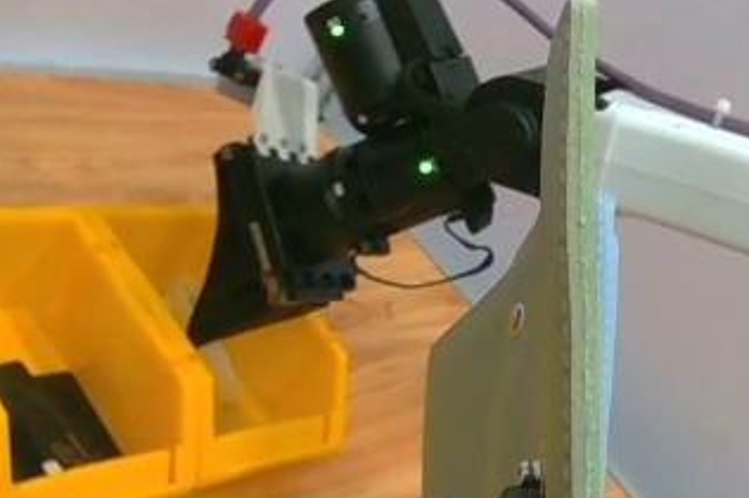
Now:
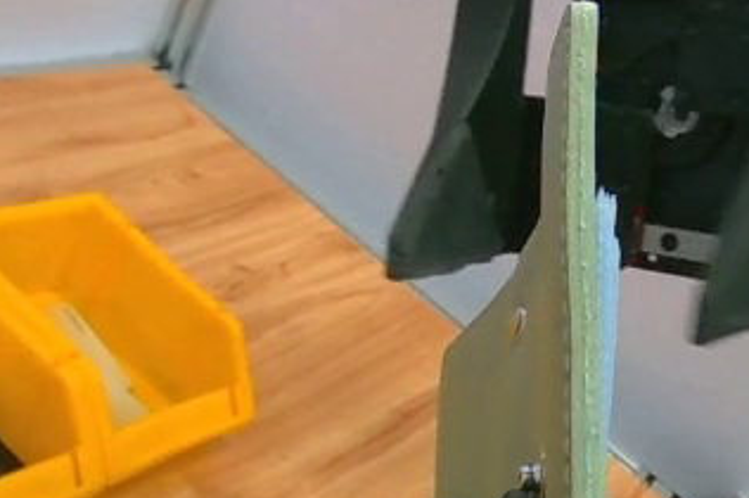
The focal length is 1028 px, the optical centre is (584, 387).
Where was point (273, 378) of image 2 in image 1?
[363, 412]
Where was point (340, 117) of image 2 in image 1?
hidden
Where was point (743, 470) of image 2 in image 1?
out of view
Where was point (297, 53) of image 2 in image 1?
hidden
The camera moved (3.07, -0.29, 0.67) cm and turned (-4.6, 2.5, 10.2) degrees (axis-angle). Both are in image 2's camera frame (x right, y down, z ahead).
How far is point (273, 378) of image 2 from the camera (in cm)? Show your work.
Match in image 1: (363, 412)
Lens distortion: small
Corrected for the turn = (363, 412) rotated by (4.6, -2.5, -10.2) degrees = (317, 373)
Disparity in x = 317 - 273 = 44 px
Pixels from centre = 317 - 584 = -267 px
Depth = (focal length * move right - pixels from centre * move ahead) / disparity = (1028 * 3.07 - (-267) * 0.67) / 44 = (3155.96 - (-178.89)) / 44 = 3334.85 / 44 = 75.8 cm
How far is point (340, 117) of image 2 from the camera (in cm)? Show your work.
Match in image 1: hidden, so can't triangulate
Depth ≈ 100.9 cm
